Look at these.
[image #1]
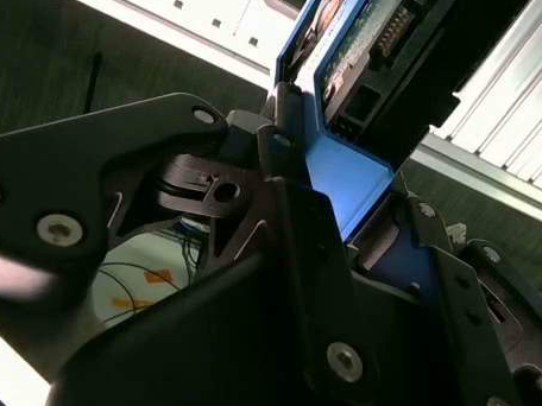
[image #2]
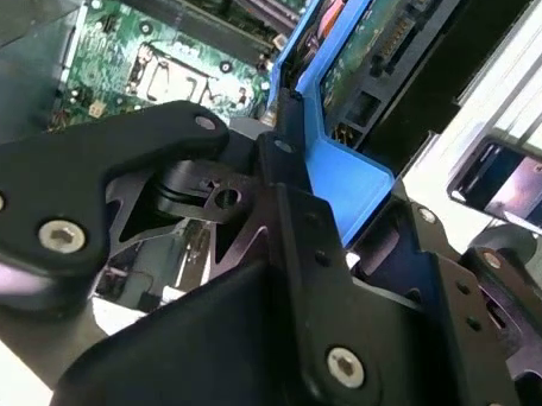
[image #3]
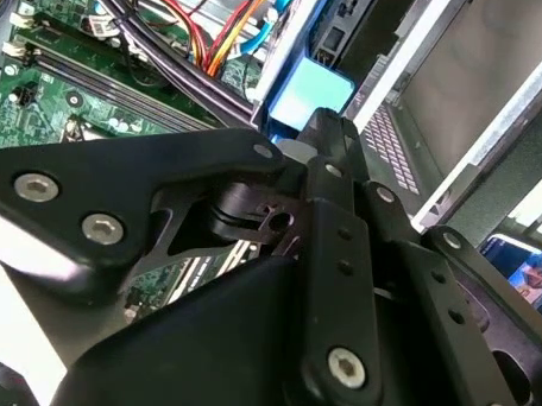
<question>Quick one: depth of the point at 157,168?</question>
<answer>3.6 inches</answer>
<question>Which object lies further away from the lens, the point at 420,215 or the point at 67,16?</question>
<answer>the point at 67,16</answer>
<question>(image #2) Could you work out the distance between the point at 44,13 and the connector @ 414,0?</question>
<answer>13.3 inches</answer>
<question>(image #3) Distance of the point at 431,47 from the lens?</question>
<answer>11.8 inches</answer>
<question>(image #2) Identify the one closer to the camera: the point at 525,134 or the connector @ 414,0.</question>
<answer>the connector @ 414,0</answer>
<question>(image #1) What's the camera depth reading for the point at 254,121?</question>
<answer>5.0 inches</answer>
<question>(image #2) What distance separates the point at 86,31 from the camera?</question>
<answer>15.9 inches</answer>
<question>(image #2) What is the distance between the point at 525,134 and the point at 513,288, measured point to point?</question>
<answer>15.8 inches</answer>
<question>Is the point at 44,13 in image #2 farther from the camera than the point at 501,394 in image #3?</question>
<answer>yes</answer>
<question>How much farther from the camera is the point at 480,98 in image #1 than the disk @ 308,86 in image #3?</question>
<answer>12.3 inches</answer>
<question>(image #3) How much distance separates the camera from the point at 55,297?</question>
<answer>2.8 inches</answer>
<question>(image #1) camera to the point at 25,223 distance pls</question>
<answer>2.7 inches</answer>
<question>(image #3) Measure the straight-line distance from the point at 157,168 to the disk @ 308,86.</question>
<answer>3.6 inches</answer>
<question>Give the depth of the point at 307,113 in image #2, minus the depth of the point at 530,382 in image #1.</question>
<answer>1.6 inches</answer>
